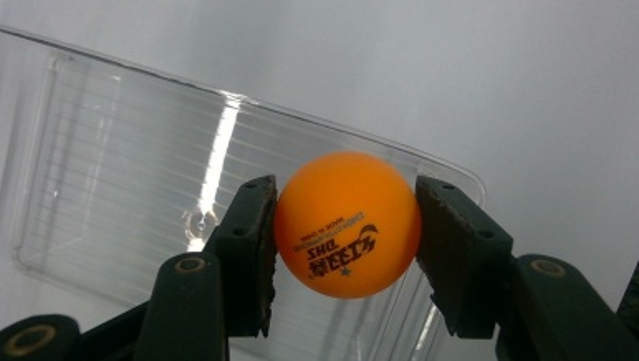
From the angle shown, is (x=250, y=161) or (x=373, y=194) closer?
(x=373, y=194)

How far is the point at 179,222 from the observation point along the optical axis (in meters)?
0.232

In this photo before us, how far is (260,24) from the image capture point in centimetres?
21.3

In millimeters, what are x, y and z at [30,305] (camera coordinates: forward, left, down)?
(254, 209, 90)

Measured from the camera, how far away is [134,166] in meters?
0.231

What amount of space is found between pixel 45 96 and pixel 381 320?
26.3cm

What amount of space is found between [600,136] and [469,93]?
2.95 inches

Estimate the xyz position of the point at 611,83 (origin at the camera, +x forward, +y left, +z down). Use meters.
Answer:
(0.196, -0.159, -0.053)

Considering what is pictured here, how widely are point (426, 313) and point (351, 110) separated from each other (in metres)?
0.133

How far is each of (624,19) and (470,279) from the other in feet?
0.688

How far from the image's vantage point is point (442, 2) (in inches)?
7.89

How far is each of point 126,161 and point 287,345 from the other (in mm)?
159

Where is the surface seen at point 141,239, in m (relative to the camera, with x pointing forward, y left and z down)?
(0.237, 0.119, 0.039)

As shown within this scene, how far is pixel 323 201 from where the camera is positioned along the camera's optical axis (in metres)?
0.078

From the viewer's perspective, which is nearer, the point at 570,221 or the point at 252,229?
the point at 252,229

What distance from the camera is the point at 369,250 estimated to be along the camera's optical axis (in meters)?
0.076

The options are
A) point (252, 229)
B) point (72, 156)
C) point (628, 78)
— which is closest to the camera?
point (252, 229)

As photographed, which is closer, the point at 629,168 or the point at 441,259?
the point at 441,259

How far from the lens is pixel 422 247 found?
8.7 centimetres

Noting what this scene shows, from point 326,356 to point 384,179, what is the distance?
18.7 cm

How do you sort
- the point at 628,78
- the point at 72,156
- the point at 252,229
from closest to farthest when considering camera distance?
the point at 252,229, the point at 628,78, the point at 72,156

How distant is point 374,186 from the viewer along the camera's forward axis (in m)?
0.081

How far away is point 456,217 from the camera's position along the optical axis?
2.88 inches
